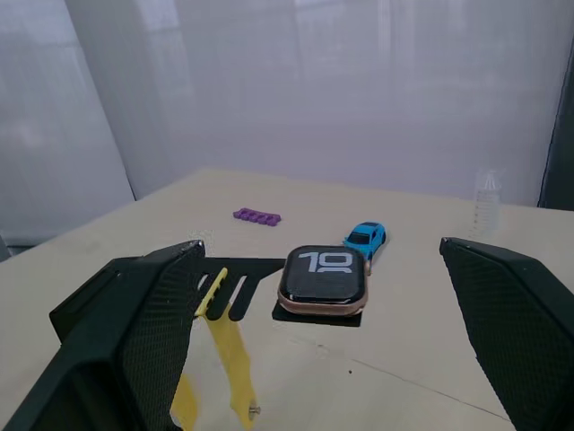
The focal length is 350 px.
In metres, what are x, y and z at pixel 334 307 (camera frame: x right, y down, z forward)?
(0.016, 0.032, 0.122)

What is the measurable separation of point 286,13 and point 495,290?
34.99 inches

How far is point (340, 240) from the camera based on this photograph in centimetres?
52.8

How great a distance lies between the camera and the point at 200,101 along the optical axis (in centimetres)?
104.4

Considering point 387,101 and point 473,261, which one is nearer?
point 473,261

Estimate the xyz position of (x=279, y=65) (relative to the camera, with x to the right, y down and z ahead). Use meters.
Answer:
(-0.022, -0.374, 0.879)

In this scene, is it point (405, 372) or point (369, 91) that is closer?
point (405, 372)

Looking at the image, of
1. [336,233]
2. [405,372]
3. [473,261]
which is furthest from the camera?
[336,233]

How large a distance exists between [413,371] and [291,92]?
742 mm

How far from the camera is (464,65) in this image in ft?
2.265

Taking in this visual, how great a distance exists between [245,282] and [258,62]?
85.6 cm

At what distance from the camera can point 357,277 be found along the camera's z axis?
12.9 centimetres

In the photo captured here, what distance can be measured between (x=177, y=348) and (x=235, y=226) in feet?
1.741

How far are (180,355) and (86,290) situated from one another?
110 mm

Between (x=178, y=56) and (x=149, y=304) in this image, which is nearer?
(x=149, y=304)

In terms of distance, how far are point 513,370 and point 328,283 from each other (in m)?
0.065

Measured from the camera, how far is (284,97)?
90.6 cm

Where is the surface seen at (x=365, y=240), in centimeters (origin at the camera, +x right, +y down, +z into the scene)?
(10.5, 3.3, 47.8)

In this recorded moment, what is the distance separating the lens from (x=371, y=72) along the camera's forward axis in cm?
78.2

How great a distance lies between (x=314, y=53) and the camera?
2.705 feet

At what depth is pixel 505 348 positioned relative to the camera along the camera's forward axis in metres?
0.075

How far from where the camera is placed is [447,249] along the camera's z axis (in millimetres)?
103

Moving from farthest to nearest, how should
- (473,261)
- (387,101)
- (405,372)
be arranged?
(387,101), (405,372), (473,261)
